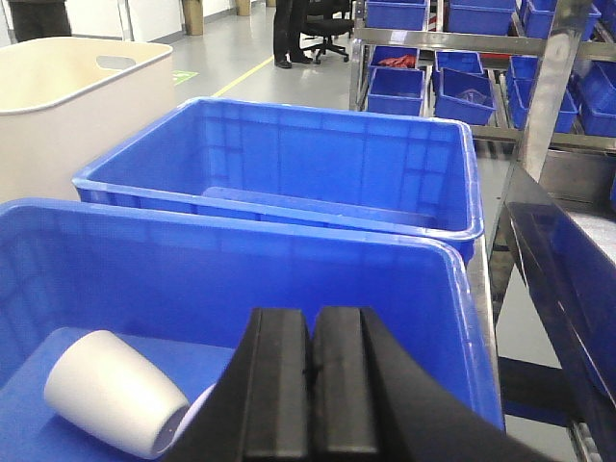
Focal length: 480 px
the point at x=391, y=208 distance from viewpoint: 0.77m
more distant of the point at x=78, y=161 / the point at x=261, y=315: the point at x=78, y=161
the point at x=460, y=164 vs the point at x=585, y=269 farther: the point at x=460, y=164
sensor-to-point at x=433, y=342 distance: 0.40m
